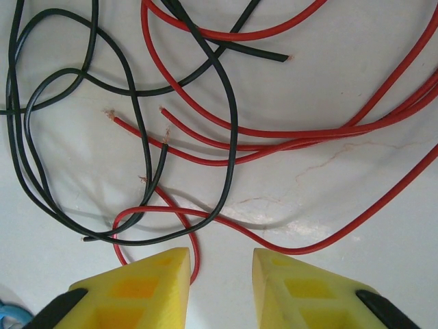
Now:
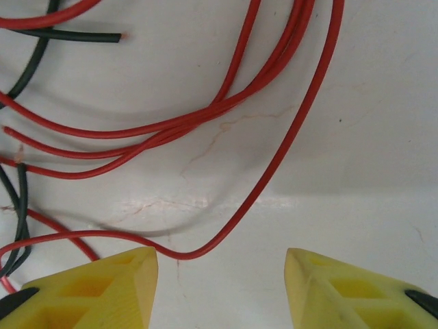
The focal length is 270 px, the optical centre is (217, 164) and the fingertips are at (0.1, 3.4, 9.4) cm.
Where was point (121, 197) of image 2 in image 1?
[235, 187]
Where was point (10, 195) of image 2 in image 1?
[146, 168]
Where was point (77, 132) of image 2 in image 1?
[222, 123]
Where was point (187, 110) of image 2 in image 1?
[320, 127]
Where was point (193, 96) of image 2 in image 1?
[329, 116]
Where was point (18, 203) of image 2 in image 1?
[151, 177]
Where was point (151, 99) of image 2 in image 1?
[293, 111]
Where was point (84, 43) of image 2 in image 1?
[253, 57]
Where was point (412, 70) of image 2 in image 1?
out of view
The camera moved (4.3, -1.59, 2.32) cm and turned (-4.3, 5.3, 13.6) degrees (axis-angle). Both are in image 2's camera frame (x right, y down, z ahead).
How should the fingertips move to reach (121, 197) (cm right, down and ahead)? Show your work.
Same point in image 1: (235, 187)
Lens distortion: small
With the camera's turn undone = (235, 187) rotated by (4.3, -5.3, -13.6) degrees = (213, 165)
Shift in x = 213 - 121 = 92 px
Pixels from centre = 213 - 217 = -4 px
Depth = (focal length * move right - pixels from centre * move ahead) / shift = (270 * 4.3 - (-4) * 2.32) / 92 = (1161 - (-9.28)) / 92 = 1170.28 / 92 = 12.7 cm
Right of the camera = (x - centre x) * depth / focal length = (121 - 217) * 12.7 / 270 = -4.5 cm
Down from the camera = (y - centre y) * depth / focal length = (197 - 164) * 12.7 / 270 = 1.6 cm
Offset = (right, down, depth) - fingertips = (-4.5, 1.6, 12.7) - (0.1, 3.4, 9.4) = (-4.6, -1.8, 3.3) cm
Is that point where the fingertips would close? no
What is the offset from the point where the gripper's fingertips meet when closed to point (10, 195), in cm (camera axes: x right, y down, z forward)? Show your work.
Same point in image 1: (146, 168)
Lens distortion: small
With the camera's turn undone = (146, 168) rotated by (4.3, -5.3, -13.6) degrees = (119, 168)
Shift in x = 119 - 10 = 109 px
Pixels from centre = 119 - 217 = -98 px
Depth = (focal length * move right - pixels from centre * move ahead) / shift = (270 * 4.3 - (-98) * 2.32) / 109 = (1161 - (-227.36)) / 109 = 1388.36 / 109 = 12.7 cm
Right of the camera: about -9.9 cm
Down from the camera: about 1.5 cm
Offset = (right, down, depth) - fingertips = (-9.9, 1.5, 12.7) - (0.1, 3.4, 9.4) = (-10.0, -1.9, 3.3) cm
Is that point where the fingertips would close? no
